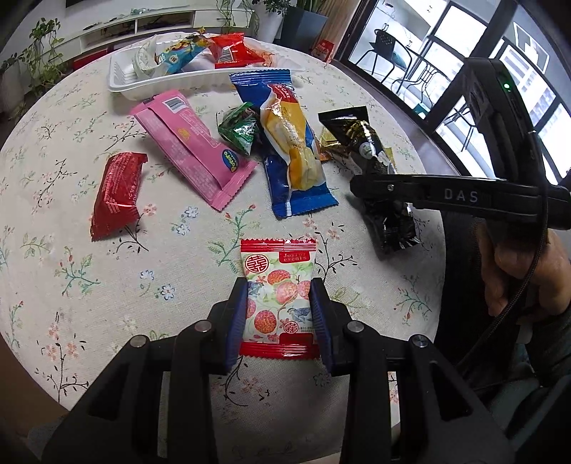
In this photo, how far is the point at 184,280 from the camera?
0.119 m

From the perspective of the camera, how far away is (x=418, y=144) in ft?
5.102

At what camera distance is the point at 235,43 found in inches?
9.35

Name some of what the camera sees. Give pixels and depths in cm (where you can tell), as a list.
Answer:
- small red-and-white lychee snack packet [278,285]: 11.7 cm
- blue-and-yellow cake packet [293,142]: 15.4 cm
- green packet [239,129]: 15.5 cm
- floral cloth [71,271]
- pink packet [192,146]: 13.8 cm
- white tray [200,80]: 20.7 cm

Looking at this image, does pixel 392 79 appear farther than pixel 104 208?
Yes

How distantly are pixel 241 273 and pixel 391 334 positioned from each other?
108mm

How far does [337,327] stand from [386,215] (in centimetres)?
11.3

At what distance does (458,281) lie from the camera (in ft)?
0.520

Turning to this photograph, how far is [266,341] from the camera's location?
106 millimetres

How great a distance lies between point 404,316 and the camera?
0.431 feet

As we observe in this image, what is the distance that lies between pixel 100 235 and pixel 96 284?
0.033 m

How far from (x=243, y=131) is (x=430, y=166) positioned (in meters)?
1.844

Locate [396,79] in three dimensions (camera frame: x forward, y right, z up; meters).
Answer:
(2.065, 1.516, 1.936)

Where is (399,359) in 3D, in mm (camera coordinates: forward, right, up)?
(61, 44, -47)

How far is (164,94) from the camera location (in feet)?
0.479

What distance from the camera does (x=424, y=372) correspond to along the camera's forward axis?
1.88 inches

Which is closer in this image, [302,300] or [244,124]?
[302,300]

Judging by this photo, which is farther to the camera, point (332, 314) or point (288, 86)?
point (288, 86)
